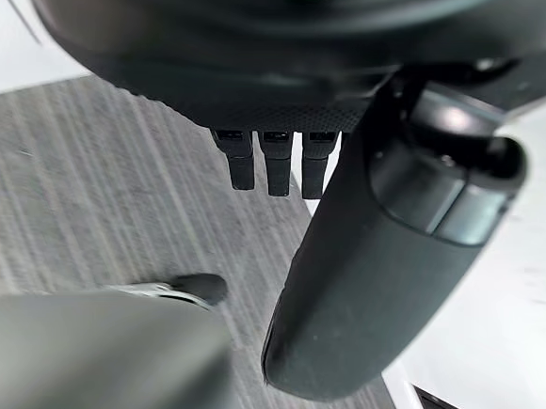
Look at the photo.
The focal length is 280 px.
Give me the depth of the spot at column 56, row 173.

566 mm

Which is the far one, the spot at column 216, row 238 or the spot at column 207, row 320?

The spot at column 216, row 238

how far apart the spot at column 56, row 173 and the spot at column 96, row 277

211 mm

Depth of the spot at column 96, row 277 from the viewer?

543 mm

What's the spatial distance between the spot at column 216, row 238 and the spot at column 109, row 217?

204 mm

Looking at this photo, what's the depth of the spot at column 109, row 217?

570 mm

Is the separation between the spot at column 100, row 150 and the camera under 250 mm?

No

